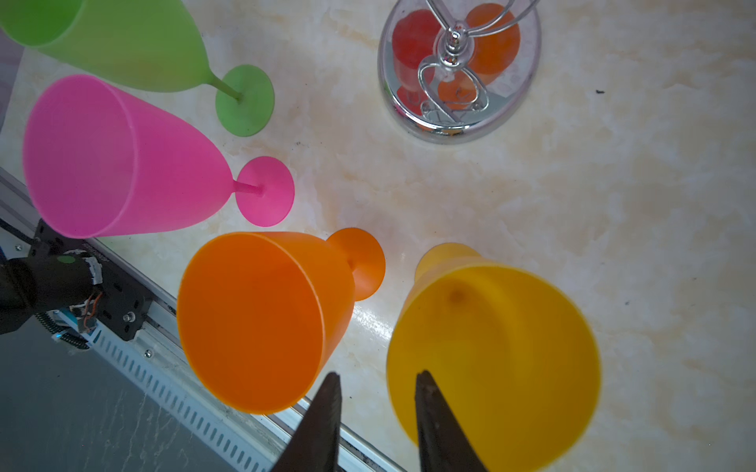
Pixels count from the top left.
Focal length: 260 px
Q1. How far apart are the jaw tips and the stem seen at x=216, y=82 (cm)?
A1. 29.4

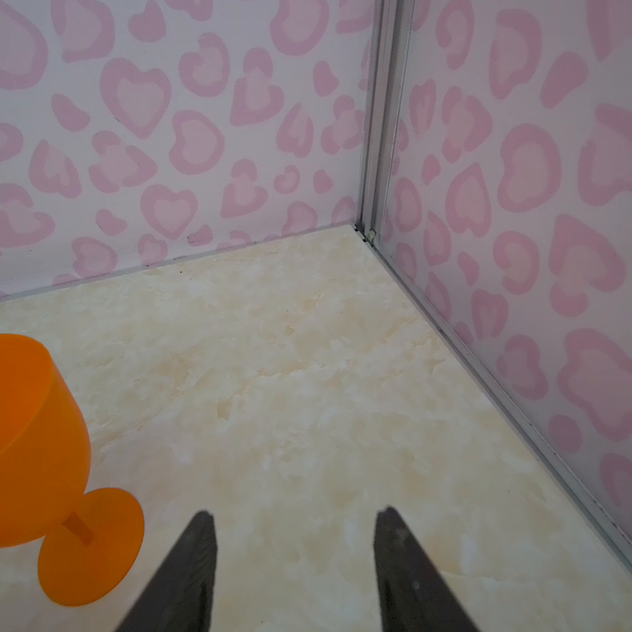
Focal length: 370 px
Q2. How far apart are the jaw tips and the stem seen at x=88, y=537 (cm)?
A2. 25.1

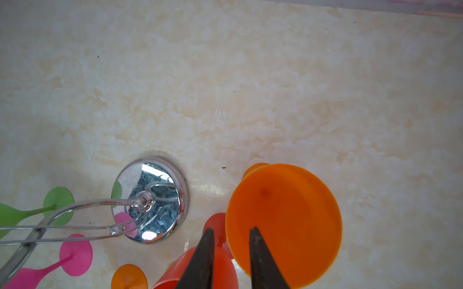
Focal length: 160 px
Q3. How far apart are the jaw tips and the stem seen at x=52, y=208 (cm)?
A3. 43.4

